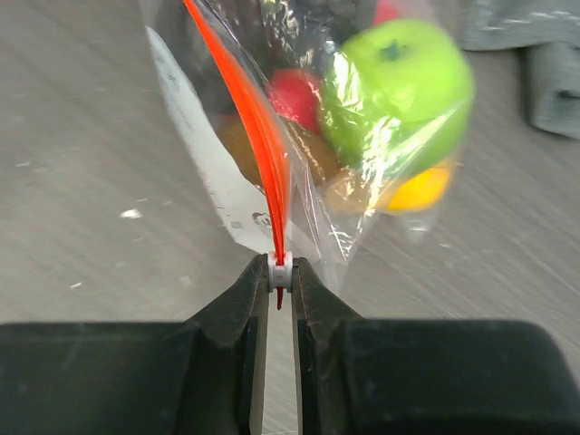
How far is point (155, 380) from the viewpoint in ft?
0.10

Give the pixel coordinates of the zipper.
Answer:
(256, 136)

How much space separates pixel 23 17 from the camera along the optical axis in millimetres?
261

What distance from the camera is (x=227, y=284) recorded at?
27.2cm

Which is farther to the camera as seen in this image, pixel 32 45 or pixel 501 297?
pixel 501 297

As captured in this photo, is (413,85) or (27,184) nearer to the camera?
(413,85)

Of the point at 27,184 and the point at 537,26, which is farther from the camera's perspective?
the point at 537,26

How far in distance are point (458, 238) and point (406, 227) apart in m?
0.05

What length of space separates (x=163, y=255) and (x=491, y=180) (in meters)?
0.29

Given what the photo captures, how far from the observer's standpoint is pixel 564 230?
328mm

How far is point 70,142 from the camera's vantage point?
0.853ft

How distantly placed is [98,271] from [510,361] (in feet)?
0.90

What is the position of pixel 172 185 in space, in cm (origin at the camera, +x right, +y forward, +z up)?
(-8.6, 27.1, 2.8)

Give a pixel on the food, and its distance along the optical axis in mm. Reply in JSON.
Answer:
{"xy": [399, 86], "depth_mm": 177}

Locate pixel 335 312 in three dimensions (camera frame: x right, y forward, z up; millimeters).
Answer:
(12, 86, -22)

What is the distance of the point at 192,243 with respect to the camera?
27.0 centimetres

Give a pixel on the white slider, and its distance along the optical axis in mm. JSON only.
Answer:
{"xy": [279, 269], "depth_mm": 131}

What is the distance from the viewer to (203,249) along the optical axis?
0.27 meters

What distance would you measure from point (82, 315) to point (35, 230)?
0.227 feet

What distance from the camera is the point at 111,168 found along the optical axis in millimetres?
264
